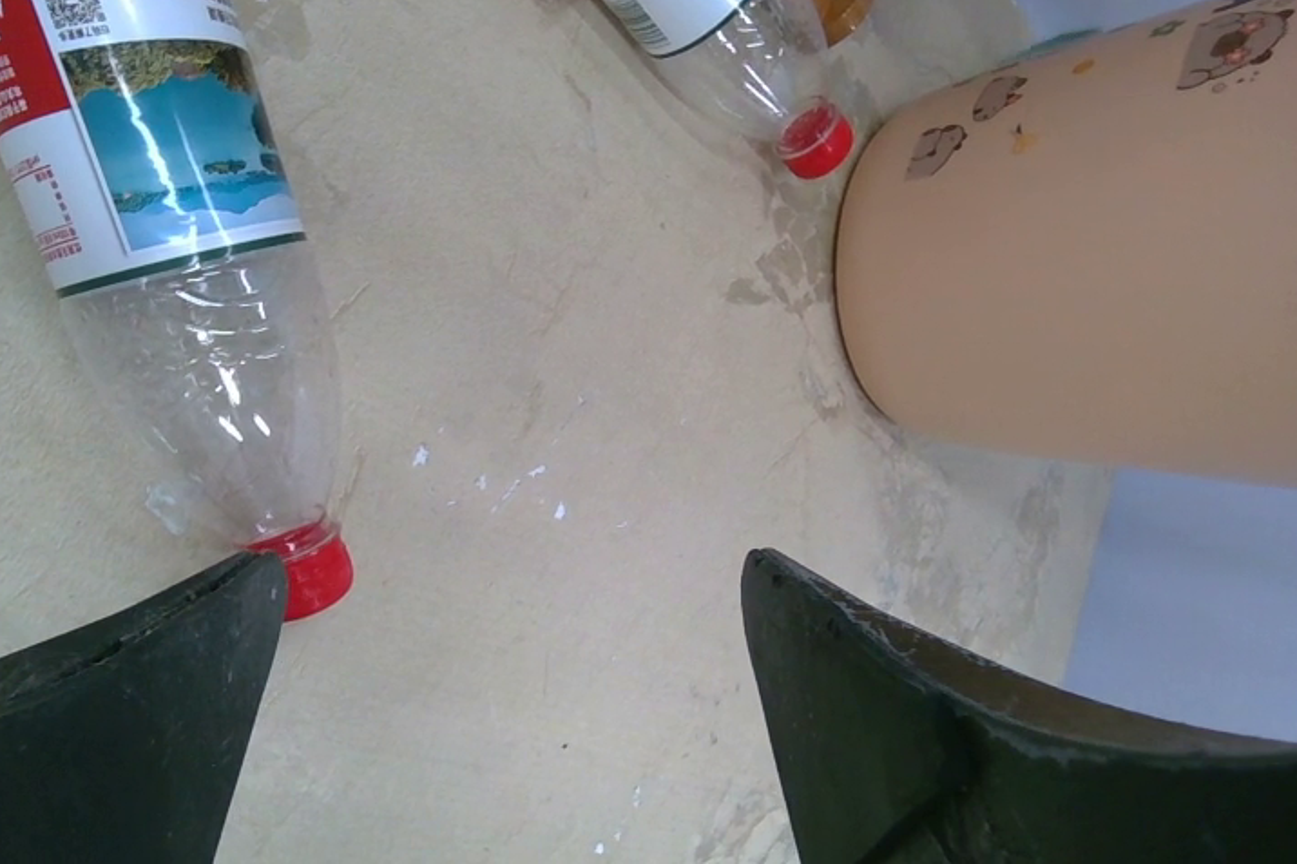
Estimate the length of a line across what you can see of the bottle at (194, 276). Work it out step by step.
Actual span ≈ 6.1 cm
Edges: (68, 326), (304, 234)
Span in the image = √((304 - 68)² + (326 - 234)²) = 253 px
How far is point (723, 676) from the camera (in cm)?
40.8
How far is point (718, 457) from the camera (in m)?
0.39
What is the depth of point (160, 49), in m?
0.17
